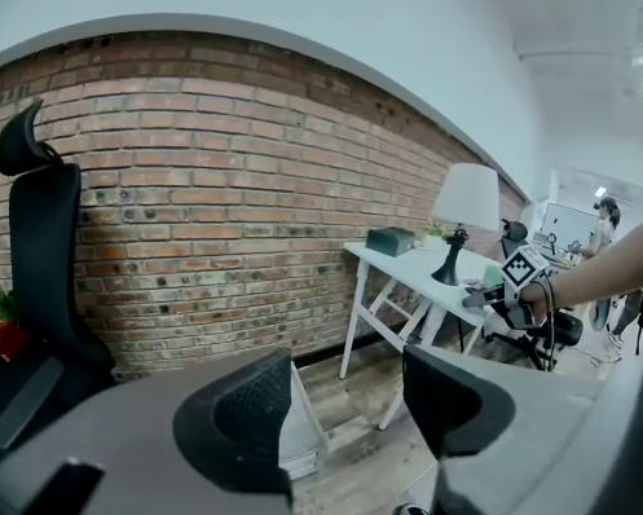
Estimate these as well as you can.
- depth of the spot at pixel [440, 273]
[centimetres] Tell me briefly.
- That's 56.9 cm.
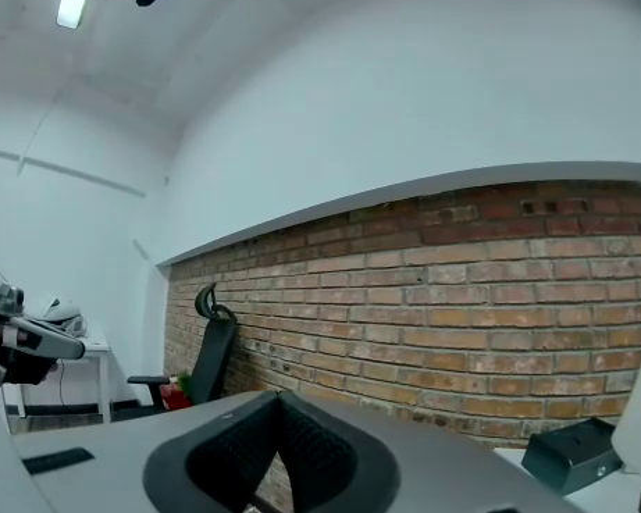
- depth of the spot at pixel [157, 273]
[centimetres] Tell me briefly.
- That's 163.9 cm.
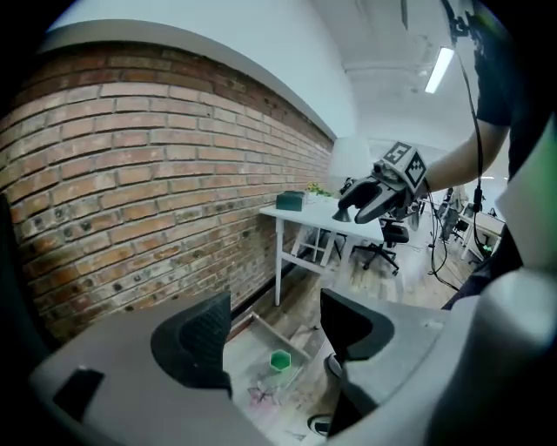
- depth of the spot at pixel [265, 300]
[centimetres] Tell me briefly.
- That's 99.9 cm.
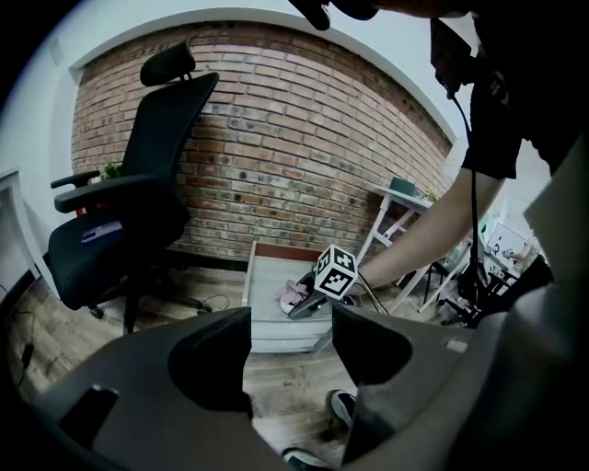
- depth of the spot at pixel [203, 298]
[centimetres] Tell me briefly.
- That's 66.6 cm.
